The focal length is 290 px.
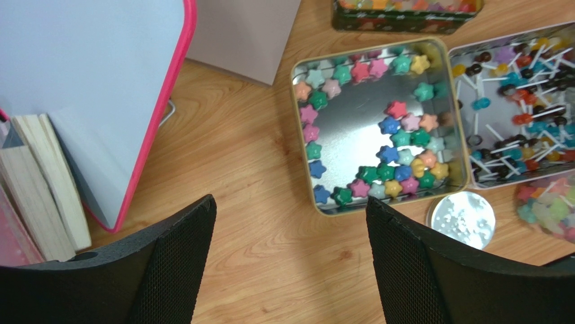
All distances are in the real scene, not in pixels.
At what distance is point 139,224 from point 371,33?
400 millimetres

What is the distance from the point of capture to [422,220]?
38.8cm

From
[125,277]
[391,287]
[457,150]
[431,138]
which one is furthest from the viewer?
[431,138]

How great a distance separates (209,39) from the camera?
0.36m

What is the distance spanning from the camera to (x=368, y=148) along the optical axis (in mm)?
383

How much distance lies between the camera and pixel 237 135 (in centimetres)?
38.7

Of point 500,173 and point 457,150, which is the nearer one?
point 457,150

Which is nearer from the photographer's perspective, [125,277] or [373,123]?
[125,277]

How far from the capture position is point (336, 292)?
388 millimetres

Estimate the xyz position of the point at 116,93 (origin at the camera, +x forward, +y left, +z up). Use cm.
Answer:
(23.2, 14.0, 5.7)

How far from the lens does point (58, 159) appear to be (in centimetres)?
29.5

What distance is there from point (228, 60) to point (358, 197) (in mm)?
235

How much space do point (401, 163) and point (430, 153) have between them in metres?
0.04

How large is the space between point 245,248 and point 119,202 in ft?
0.54

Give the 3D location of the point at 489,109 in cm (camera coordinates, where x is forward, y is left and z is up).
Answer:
(38.4, -26.3, 7.3)

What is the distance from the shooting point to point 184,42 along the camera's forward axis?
0.585 feet

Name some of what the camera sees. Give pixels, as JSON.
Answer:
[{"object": "small clear jar", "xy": [550, 206]}]

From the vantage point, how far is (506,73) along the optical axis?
1.244 ft
